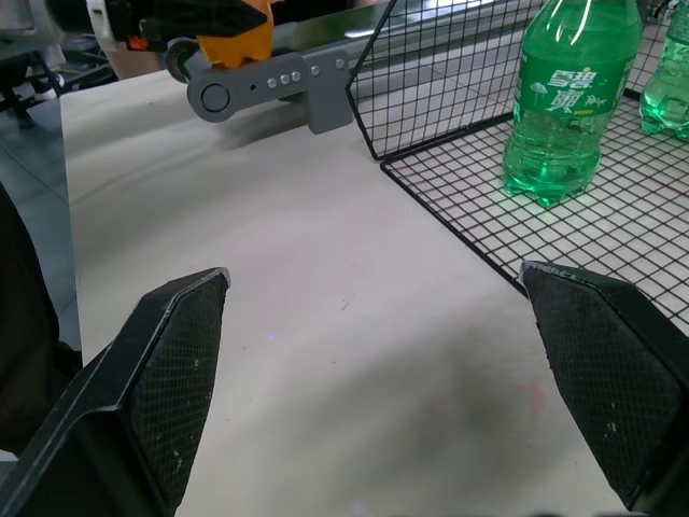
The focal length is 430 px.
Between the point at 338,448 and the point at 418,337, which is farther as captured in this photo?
the point at 418,337

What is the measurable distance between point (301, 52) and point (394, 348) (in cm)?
25.2

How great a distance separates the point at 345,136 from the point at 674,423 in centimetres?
34.8

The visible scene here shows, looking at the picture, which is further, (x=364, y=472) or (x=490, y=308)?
(x=490, y=308)

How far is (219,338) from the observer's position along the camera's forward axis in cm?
9.6

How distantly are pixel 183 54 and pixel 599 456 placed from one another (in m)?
0.399

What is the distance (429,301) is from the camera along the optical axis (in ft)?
0.779

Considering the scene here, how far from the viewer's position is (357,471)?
17.4 centimetres

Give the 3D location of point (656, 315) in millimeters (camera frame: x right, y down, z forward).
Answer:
(52, 9, 68)

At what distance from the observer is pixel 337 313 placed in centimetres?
23.6

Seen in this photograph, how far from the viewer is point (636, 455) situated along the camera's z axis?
6.5 cm

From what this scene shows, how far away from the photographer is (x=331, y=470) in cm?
17.5

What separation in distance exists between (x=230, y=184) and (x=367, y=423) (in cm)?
22.3

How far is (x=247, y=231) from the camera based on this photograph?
0.966 feet

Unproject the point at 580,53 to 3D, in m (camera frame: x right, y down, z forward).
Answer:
(0.131, -0.110, 0.226)

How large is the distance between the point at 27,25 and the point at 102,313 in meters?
0.174

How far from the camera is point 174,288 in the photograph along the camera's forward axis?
8.1 cm

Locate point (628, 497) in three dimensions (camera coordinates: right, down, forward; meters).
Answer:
(0.047, 0.039, 0.067)

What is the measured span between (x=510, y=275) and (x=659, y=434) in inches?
7.60

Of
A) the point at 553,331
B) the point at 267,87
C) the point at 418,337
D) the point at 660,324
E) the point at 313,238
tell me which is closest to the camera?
the point at 660,324

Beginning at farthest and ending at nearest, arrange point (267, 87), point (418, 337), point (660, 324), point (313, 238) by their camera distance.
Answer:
point (267, 87)
point (313, 238)
point (418, 337)
point (660, 324)

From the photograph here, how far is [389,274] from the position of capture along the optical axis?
0.255 m

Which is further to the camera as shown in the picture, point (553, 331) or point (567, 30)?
point (567, 30)
